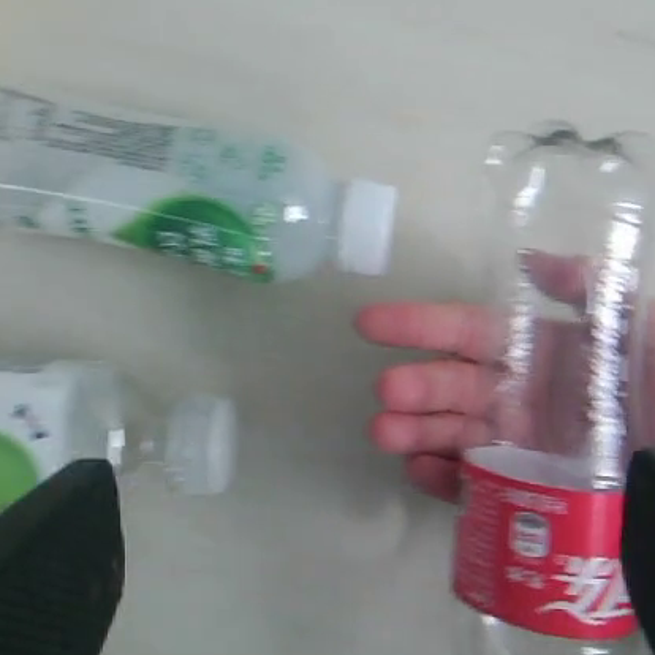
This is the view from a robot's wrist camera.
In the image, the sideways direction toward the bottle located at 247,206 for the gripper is left.
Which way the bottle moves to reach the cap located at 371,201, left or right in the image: right.
